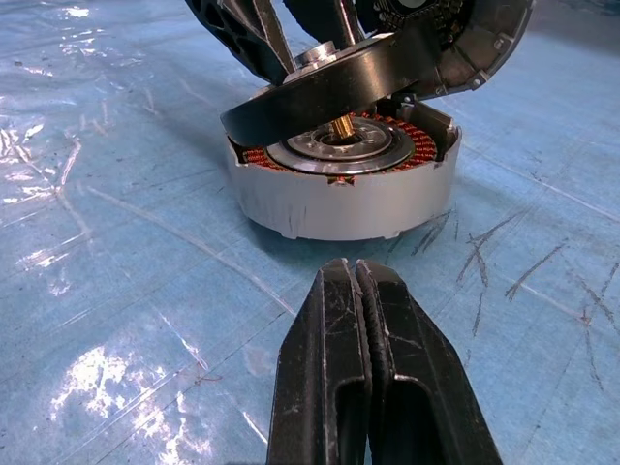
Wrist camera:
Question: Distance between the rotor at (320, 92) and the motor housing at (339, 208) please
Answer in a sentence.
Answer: From the rotor at (320, 92) to the motor housing at (339, 208) it is 3.6cm.

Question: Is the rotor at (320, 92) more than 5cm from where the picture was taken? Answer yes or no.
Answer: Yes

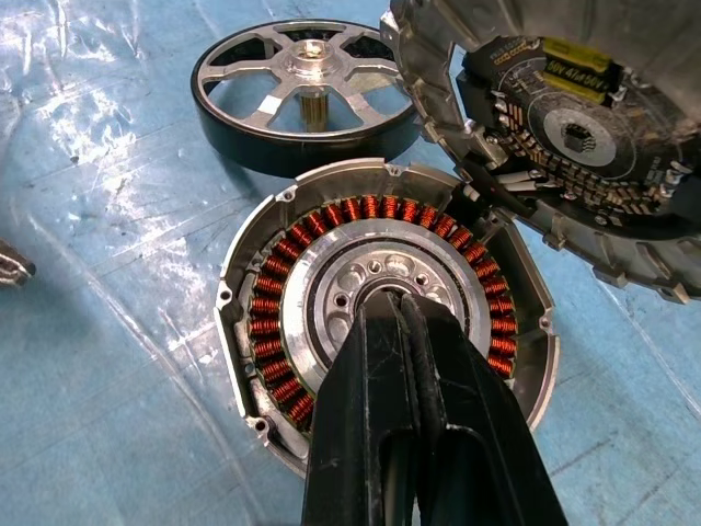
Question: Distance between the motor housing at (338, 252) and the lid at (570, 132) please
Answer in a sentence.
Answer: From the motor housing at (338, 252) to the lid at (570, 132) it is 6.6cm.

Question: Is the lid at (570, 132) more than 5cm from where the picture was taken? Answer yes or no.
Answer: Yes

